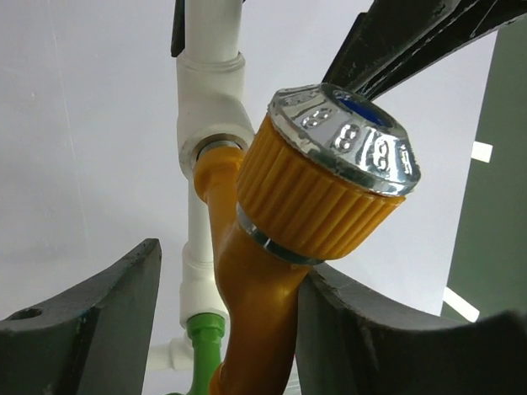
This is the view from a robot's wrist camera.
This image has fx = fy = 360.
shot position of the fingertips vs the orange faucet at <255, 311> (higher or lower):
higher
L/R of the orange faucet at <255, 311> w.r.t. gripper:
right
